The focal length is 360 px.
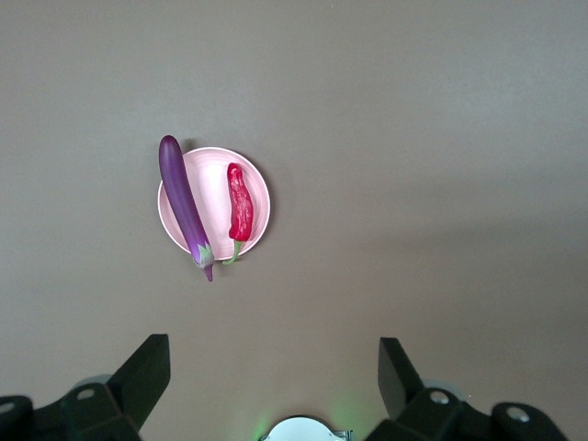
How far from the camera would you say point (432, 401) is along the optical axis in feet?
0.339

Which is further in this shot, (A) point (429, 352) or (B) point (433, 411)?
(A) point (429, 352)

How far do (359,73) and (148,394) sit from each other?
57.4cm

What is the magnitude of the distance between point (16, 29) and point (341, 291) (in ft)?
2.349

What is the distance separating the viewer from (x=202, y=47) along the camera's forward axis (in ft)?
1.929

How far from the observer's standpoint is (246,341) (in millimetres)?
697

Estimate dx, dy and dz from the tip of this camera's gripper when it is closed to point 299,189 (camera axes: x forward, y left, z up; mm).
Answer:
(467, -14, 124)

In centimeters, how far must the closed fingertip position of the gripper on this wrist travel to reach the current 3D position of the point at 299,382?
60.3

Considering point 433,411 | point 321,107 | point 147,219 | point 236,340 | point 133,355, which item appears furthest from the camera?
point 236,340

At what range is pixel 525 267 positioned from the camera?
0.641m

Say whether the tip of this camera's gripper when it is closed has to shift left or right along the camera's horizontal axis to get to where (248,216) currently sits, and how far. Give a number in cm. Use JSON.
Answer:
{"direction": "left", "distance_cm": 7.1}

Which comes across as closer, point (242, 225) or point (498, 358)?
point (242, 225)

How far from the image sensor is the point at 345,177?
0.623m

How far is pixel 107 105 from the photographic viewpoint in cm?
61.3

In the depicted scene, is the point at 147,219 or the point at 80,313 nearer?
the point at 147,219

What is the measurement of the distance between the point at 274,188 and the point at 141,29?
1.122 feet

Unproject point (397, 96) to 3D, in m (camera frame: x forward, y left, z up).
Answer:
(0.591, -0.167, 0.214)

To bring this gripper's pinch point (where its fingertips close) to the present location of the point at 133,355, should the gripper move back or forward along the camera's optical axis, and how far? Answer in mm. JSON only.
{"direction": "back", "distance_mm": 35}

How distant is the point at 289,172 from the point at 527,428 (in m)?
0.559

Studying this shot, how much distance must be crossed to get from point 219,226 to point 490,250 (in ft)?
1.610

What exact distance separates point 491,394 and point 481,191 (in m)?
0.407

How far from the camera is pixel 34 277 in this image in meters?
0.687

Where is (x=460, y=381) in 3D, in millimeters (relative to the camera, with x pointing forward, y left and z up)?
(695, -322, -310)

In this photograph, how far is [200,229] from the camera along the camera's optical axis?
1.968 feet

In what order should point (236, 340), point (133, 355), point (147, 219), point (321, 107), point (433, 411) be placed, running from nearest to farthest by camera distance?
point (433, 411) → point (133, 355) → point (321, 107) → point (147, 219) → point (236, 340)

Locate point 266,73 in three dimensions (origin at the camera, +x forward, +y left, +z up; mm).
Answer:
(593, 50, 251)

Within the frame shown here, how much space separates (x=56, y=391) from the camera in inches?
29.13
